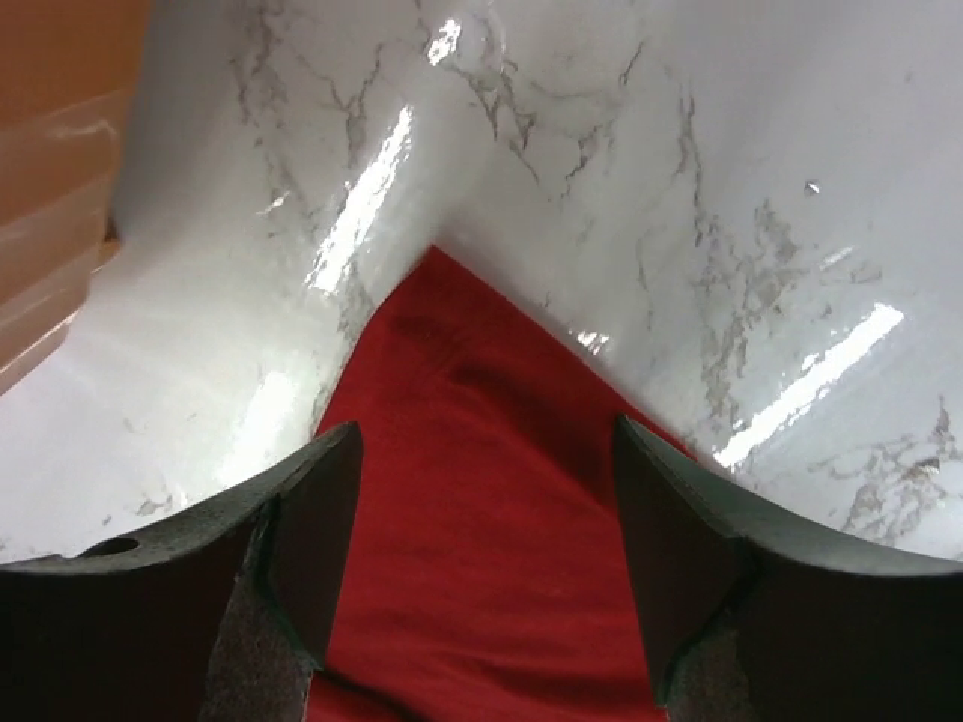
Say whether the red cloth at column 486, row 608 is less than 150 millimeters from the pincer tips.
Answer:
yes
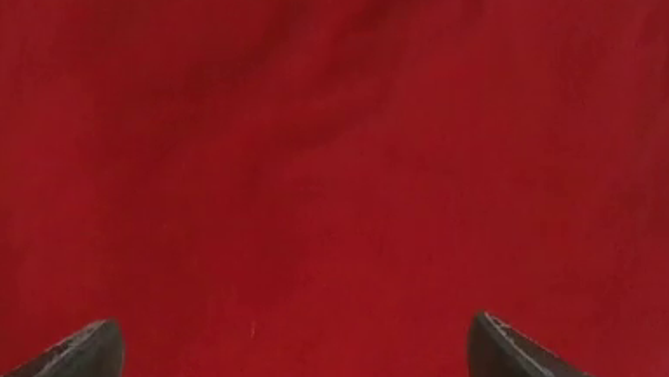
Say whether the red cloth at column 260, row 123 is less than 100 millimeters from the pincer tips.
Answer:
no
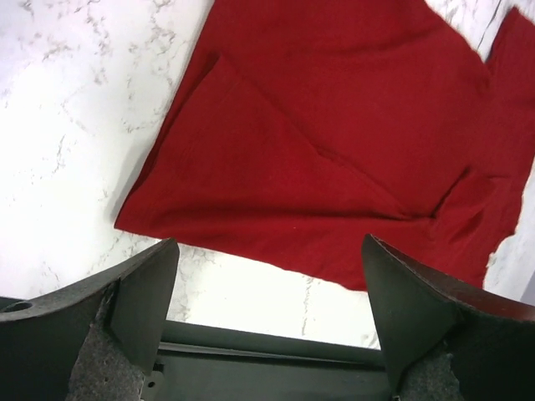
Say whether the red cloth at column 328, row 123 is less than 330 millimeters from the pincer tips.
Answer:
yes
